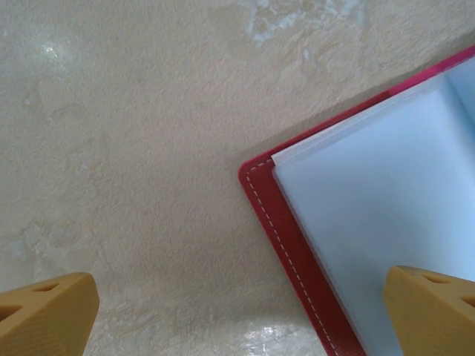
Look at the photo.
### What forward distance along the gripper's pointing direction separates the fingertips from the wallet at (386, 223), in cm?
About 1.4 centimetres along the axis.

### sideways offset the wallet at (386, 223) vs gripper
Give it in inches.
Close to 2.0 inches right.

